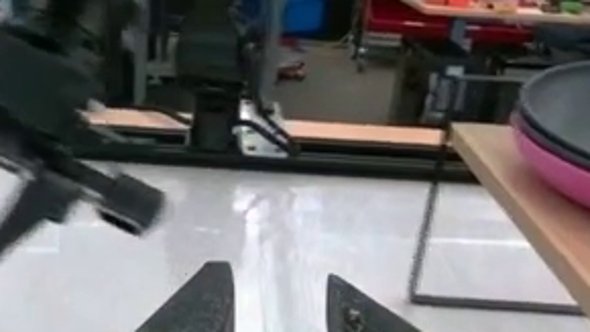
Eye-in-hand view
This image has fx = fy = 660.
Between the spot at (x=155, y=273) and the spot at (x=112, y=202), the nearer to the camera turns out to be the spot at (x=112, y=202).
In camera coordinates, the spot at (x=247, y=288) has a depth of 50.7 cm.
From where the picture was taken, the spot at (x=245, y=269) is about 53.1 cm away.
